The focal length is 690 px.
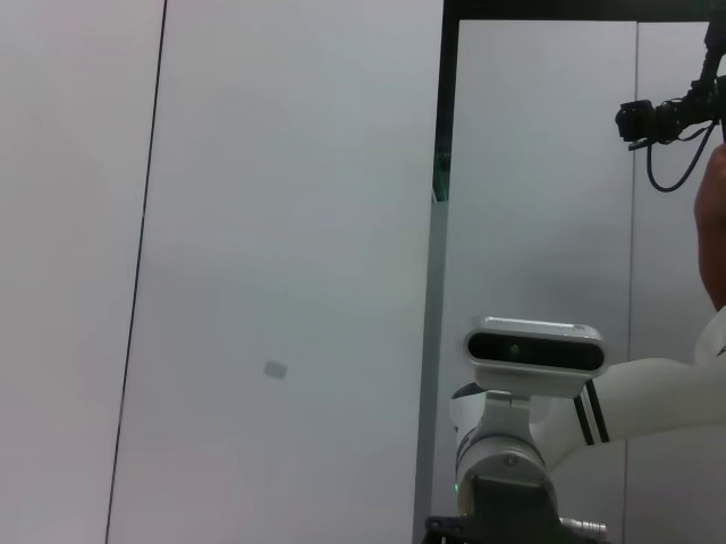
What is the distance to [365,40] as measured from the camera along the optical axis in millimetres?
1009

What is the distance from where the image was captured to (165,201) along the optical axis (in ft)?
3.226

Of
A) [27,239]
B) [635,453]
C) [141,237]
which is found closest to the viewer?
[27,239]

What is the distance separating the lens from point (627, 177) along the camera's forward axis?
1.384 m

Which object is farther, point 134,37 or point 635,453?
point 635,453

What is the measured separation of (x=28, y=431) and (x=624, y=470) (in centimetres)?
100.0

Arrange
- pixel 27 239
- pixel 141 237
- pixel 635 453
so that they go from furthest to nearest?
pixel 635 453 > pixel 141 237 > pixel 27 239

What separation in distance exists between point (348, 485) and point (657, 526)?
2.139ft

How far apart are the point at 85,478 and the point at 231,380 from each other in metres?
0.213

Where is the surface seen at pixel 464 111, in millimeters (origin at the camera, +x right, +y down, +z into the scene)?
(228, -343, 1450)

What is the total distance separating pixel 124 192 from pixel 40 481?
1.279ft

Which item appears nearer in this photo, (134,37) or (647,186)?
(134,37)

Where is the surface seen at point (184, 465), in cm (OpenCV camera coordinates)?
(-23.0, 25.6, 93.4)

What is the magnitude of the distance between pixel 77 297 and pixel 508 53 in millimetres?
1027

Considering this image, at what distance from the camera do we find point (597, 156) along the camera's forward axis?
1.401m

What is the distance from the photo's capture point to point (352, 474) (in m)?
0.929

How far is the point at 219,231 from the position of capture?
97.7 centimetres

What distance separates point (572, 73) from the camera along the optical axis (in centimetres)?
143.4

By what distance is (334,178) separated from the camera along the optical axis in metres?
0.982

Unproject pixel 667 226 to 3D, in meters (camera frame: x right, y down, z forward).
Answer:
(0.604, -0.095, 1.350)

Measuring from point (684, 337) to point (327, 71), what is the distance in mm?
822

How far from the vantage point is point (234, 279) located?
96.4 centimetres
